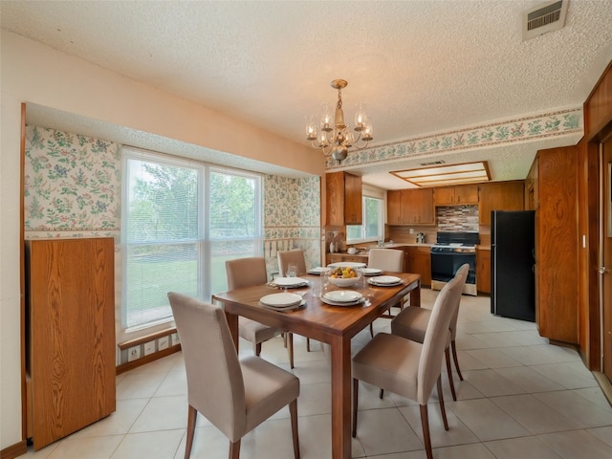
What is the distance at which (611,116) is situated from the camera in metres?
1.70

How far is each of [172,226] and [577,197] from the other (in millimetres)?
4129

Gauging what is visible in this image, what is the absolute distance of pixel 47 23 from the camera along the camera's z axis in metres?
1.48

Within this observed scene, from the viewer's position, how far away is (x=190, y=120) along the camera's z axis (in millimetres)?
2400

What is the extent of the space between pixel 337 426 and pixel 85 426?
168 cm

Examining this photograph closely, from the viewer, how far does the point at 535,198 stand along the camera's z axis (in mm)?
3295

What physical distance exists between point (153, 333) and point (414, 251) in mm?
4676

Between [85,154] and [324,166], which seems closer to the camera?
[85,154]

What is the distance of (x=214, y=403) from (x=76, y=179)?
2.04m

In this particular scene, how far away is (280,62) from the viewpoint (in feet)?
5.93

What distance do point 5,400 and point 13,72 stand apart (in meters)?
1.86

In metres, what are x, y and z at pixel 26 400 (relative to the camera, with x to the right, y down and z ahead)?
(-1.64, 1.00, 1.55)

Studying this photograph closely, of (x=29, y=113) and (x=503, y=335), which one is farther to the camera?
(x=503, y=335)

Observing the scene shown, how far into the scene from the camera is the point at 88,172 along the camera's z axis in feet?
7.14

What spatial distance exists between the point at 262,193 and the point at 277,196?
0.97 feet

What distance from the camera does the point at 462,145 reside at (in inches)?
117

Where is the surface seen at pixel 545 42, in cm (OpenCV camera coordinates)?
(146, -114, 161)

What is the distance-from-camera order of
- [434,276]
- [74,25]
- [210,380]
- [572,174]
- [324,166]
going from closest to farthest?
[210,380] → [74,25] → [572,174] → [324,166] → [434,276]

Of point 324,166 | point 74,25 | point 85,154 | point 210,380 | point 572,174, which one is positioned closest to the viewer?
point 210,380

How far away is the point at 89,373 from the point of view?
1.76 metres

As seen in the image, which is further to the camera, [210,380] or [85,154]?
[85,154]

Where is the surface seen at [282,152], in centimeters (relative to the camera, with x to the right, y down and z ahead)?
(-30, -97, 335)

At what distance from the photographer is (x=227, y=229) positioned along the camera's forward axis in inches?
132
